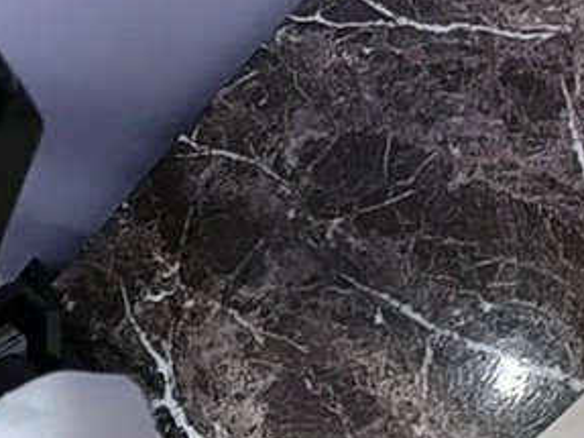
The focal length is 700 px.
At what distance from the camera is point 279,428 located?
433mm

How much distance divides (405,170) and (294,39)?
0.218 meters

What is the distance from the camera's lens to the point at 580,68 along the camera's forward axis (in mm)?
453

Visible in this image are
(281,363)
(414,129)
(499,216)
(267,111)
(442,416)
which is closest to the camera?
(442,416)

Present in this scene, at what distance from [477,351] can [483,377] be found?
0.67 inches

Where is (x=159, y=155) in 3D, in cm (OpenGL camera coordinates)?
(-13.4, 6.4, -70.0)

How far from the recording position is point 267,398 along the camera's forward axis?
450mm

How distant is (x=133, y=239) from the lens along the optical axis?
613mm

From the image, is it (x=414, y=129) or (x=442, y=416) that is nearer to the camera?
(x=442, y=416)

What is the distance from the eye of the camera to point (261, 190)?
0.560 metres

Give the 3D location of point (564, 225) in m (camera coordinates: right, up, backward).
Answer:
(0.166, -0.004, -0.404)

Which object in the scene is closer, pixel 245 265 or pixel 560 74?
pixel 560 74

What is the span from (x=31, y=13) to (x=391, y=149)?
1.088 feet

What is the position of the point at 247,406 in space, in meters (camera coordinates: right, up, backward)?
(-0.028, -0.125, -0.454)

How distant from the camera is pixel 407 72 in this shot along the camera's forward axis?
543mm

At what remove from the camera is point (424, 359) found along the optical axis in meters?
0.407

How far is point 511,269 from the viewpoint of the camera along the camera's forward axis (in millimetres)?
408

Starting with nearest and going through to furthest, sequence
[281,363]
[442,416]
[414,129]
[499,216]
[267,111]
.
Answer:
[442,416] → [499,216] → [281,363] → [414,129] → [267,111]

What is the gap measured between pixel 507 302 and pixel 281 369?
0.155 metres

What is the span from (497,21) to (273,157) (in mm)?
213

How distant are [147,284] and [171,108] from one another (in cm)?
20.1

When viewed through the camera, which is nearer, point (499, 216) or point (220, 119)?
point (499, 216)

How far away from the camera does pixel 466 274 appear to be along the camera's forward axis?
1.387 feet
